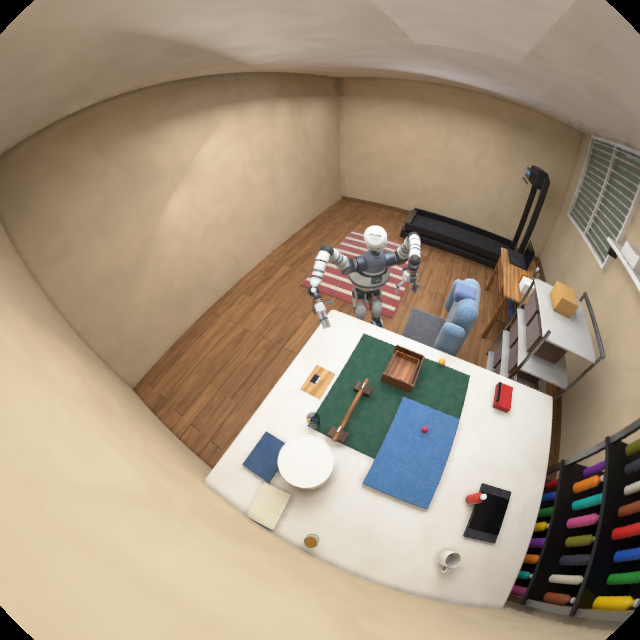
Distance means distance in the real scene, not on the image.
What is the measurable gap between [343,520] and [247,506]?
0.497 metres

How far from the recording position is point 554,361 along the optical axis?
4.711 ft

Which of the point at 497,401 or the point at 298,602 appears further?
the point at 497,401

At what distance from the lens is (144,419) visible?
147.5cm

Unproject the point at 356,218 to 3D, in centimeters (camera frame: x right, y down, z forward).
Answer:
(68.4, -190.2, 456.2)

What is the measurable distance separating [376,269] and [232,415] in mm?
1779

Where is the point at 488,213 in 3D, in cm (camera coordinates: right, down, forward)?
(307.6, -194.4, 374.7)

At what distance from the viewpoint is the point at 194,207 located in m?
2.352

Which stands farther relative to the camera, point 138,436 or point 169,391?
point 169,391

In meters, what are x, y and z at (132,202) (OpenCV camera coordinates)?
(-1.665, -1.044, 1.707)

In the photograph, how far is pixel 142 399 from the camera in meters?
2.262

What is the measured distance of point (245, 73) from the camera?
6.300 feet

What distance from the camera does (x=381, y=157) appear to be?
13.524ft

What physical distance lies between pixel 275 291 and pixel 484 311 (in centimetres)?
274.5

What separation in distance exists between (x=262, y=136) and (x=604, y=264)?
14.193 ft

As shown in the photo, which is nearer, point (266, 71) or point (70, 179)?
point (70, 179)

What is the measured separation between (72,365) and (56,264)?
1.169 metres

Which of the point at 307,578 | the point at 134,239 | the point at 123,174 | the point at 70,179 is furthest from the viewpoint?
the point at 134,239

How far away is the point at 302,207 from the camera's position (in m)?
4.145

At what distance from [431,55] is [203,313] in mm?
3651

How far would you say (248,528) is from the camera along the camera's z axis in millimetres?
830

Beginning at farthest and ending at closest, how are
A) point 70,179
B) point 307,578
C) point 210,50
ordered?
point 70,179, point 210,50, point 307,578

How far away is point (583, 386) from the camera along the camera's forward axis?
5.069 feet
